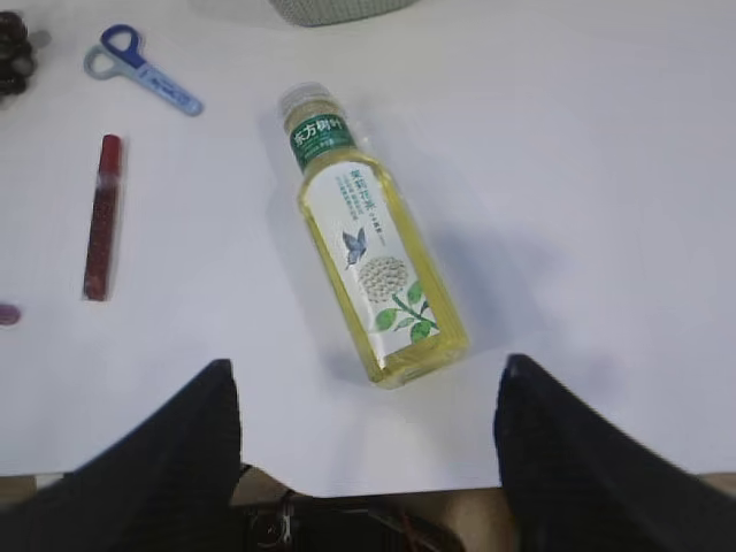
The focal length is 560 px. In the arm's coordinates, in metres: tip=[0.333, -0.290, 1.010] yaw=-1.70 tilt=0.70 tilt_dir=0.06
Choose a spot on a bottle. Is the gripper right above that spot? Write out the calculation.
Bottle: pixel (370, 270)
Spot straight below the gripper: (417, 392)
Error right in the image: about -0.020 m
Error up in the image: about 0.063 m
Image right, in the arm's axes = (cos(yaw), sin(yaw)) = (cos(-1.70), sin(-1.70)) = (-0.129, -0.992)
Image up, in the arm's axes = (-sin(yaw), cos(yaw)) = (0.992, -0.129)
Move = error right * image right + error up * image up = -0.020 * (-0.129, -0.992) + 0.063 * (0.992, -0.129) = (0.065, 0.012) m
Target = tip + move = (0.333, -0.290) + (0.065, 0.012) = (0.398, -0.278) m
Distance to move = sqrt(0.065^2 + 0.012^2) = 0.066 m
Lined up (within 0.02 m)? 0.066 >= 0.02, so no
